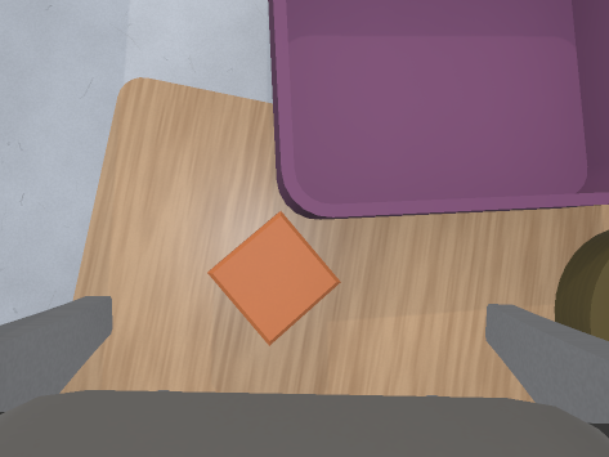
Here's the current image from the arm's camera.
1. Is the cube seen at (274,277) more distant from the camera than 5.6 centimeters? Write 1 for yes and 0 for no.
1
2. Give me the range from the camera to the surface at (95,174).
16.4 centimeters
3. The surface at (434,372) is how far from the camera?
17.6 centimeters
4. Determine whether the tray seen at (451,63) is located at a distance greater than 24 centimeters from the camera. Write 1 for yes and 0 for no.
0
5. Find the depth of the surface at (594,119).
17.6 centimeters
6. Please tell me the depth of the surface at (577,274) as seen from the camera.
17.5 centimeters
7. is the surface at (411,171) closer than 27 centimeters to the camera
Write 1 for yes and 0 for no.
1
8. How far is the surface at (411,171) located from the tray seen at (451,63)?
4.7 centimeters
